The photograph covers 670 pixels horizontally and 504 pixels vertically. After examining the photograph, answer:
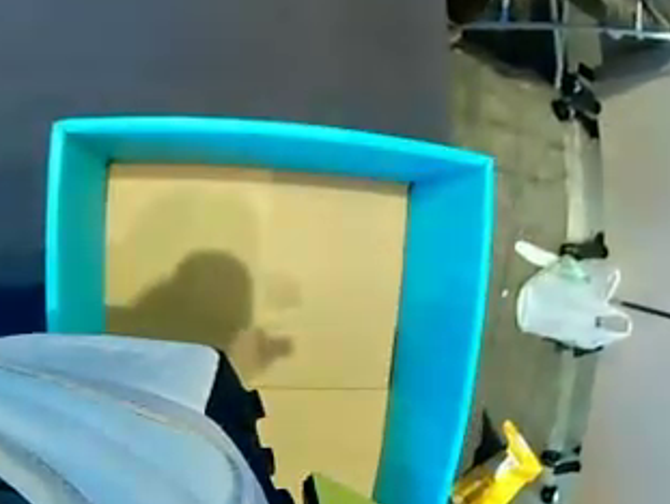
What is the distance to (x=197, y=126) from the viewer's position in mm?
261

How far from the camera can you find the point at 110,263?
0.374 meters

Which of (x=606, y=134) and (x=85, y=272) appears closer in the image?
(x=85, y=272)

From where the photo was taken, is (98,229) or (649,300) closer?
(98,229)

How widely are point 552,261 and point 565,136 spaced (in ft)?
1.510

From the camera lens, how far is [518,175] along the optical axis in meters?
1.416

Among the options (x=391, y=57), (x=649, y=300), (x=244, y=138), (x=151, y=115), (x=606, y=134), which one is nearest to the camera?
(x=244, y=138)

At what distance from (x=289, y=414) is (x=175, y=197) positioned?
237 mm

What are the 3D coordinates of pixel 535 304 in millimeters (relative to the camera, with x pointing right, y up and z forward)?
(670, -156, 1401)

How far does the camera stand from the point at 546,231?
1.464m

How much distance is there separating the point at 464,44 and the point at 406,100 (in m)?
1.095

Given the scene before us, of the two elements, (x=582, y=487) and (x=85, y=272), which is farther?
(x=582, y=487)

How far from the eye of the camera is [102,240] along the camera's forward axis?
0.358 m

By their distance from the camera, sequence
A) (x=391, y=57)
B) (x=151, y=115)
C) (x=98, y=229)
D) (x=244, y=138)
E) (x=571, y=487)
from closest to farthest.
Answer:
(x=244, y=138) → (x=98, y=229) → (x=151, y=115) → (x=391, y=57) → (x=571, y=487)

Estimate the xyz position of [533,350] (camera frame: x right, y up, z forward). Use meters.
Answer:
(0.714, -0.324, 1.482)

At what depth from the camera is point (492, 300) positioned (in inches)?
55.53

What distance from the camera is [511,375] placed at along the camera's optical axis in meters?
1.463

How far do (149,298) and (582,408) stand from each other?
5.603 feet

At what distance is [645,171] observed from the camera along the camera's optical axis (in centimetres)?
122.0

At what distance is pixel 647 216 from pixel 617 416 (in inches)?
27.50

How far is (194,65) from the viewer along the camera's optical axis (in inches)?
15.33

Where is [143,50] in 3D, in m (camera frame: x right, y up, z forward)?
(-0.173, 0.198, 0.375)

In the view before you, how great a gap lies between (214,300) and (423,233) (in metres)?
0.202
